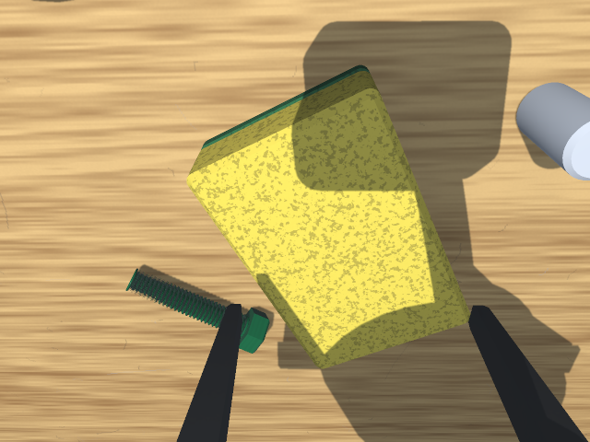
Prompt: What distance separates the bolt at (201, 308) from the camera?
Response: around 17.8 cm

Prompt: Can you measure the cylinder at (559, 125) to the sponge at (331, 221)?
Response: around 6.7 cm

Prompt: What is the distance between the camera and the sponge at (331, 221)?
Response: around 13.5 cm

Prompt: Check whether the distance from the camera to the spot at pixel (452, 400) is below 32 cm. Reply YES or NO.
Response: YES

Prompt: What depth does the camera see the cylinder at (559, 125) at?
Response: around 12.1 cm

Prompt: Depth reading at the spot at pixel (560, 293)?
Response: around 18.5 cm

